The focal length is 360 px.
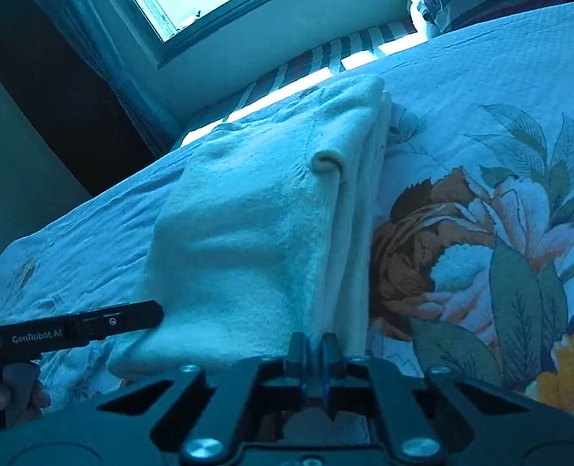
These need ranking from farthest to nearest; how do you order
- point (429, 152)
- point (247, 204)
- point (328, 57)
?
point (328, 57)
point (429, 152)
point (247, 204)

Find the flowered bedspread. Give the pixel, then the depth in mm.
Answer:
(545, 130), 191 mm

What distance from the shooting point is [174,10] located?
180.0 centimetres

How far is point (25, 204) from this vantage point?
2.156m

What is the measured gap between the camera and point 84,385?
26.3 cm

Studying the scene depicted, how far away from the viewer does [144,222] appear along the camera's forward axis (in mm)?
418

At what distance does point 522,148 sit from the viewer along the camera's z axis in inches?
7.56

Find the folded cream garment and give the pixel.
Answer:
(269, 238)

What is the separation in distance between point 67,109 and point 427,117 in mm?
2602

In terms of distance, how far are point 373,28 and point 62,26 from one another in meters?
1.725

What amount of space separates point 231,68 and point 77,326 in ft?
6.464

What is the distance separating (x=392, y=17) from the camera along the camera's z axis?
157.1 cm

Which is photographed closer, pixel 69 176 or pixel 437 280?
pixel 437 280

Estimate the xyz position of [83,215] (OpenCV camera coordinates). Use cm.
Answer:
(-39.2, -4.0, 63.5)

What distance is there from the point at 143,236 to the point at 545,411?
399 millimetres

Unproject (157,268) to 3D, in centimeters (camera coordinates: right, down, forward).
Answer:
(-8.3, 2.2, 22.6)

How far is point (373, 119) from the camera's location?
0.746 ft

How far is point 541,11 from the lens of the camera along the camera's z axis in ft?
1.029

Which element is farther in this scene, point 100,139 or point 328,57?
point 100,139
